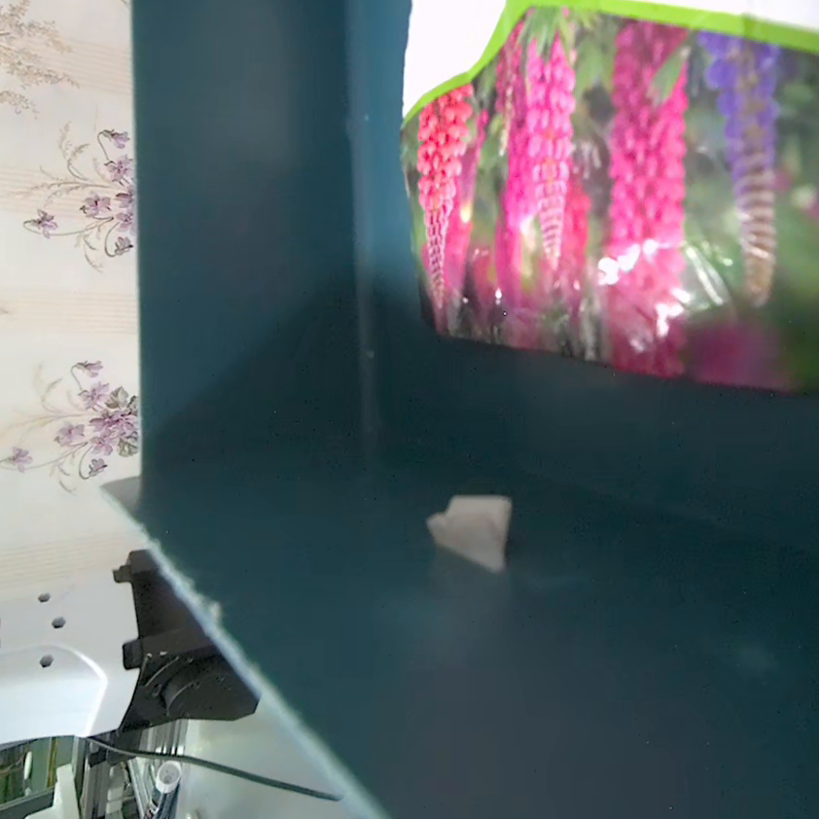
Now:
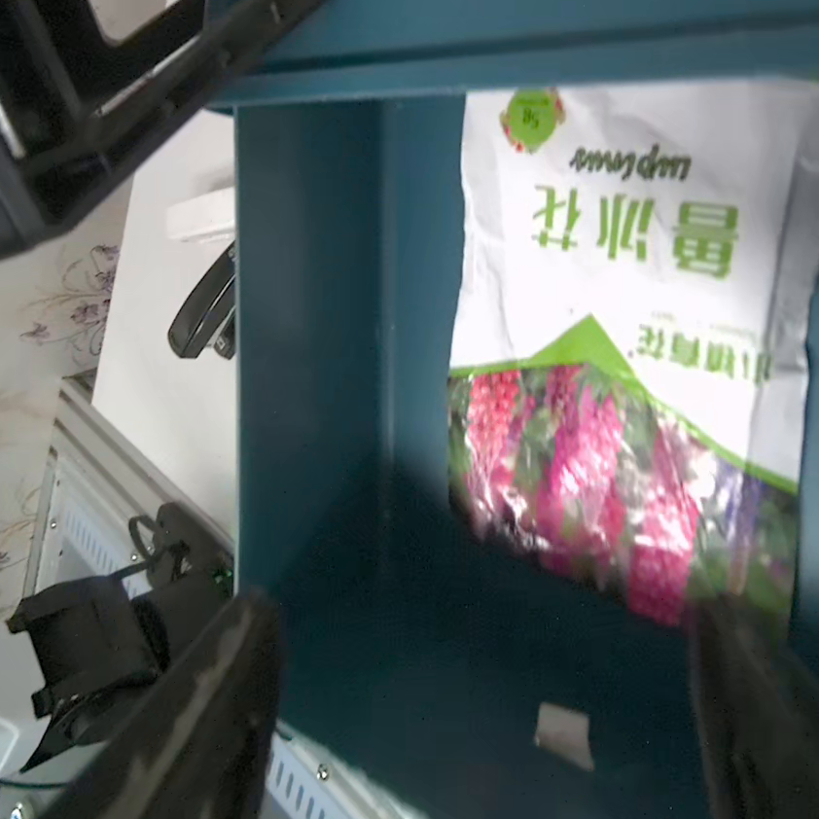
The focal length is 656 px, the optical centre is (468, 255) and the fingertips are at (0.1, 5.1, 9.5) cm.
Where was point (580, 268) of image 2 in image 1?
out of view
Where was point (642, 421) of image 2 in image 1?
[595, 45]
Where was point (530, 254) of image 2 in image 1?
out of view
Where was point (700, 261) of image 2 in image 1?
out of view
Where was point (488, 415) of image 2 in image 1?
[438, 156]
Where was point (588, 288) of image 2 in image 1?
out of view
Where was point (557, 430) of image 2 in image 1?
[510, 134]
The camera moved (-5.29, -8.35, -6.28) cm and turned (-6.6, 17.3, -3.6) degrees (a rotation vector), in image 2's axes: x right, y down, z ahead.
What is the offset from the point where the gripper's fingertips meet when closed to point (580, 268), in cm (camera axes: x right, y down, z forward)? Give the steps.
Same point in image 1: out of view, so can't triangulate
Depth by eye: about 17.8 cm
Right of the camera = (x - centre x) * depth / focal length = (580 - 468) * 17.8 / 656 = 3.0 cm
Down from the camera = (y - centre y) * depth / focal length = (268 - 255) * 17.8 / 656 = 0.4 cm
From the fingertips = (right, down, depth) - fingertips = (3.0, 0.4, 17.8) - (0.1, 5.1, 9.5) = (2.9, -4.7, 8.3) cm
Is that point where the fingertips would close? no
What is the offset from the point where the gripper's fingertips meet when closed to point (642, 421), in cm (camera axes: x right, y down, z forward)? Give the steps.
Same point in image 1: (595, 45)
Lens distortion: small
Corrected for the turn = (595, 45) rotated by (6.6, -17.3, 3.6) degrees = (412, -36)
Parallax in y = -36 - 421 = -457 px
Pixels from centre = -36 - 255 = -291 px
Depth = (focal length * move down - pixels from centre * move ahead) / parallax = (656 * (-8.35) - (-291) * (-6.28)) / (-457) = (-5477.6 - 1827.48) / (-457) = -7305.08 / (-457) = 16.0 cm
Right of the camera: about 4.2 cm
Down from the camera: about 3.8 cm
From the fingertips = (right, down, depth) - fingertips = (4.2, 3.8, 16.0) - (0.1, 5.1, 9.5) = (4.1, -1.3, 6.5) cm
Is that point where the fingertips would close? no
